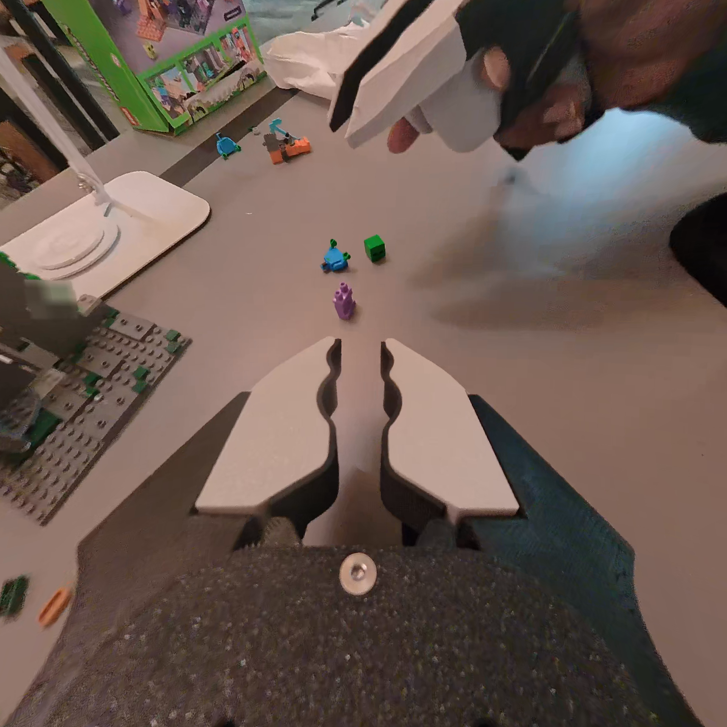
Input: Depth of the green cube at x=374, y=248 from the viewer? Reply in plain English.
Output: 22.5 centimeters or so.
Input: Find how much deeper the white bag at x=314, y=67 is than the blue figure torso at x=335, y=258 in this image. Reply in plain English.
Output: Around 13.9 centimeters deeper.
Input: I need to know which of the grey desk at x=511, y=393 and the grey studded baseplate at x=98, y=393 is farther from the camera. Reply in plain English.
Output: the grey studded baseplate
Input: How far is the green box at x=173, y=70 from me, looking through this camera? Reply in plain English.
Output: The green box at x=173, y=70 sits about 36.2 centimeters away.
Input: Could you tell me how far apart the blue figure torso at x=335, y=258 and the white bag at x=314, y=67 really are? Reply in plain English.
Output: The distance is about 31.5 centimeters.
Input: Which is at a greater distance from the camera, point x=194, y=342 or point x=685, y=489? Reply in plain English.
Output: Probably point x=194, y=342.
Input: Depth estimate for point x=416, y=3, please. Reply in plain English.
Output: Depth: 13.5 centimeters.
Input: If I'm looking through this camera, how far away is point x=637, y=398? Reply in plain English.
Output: Point x=637, y=398 sits about 16.1 centimeters away.
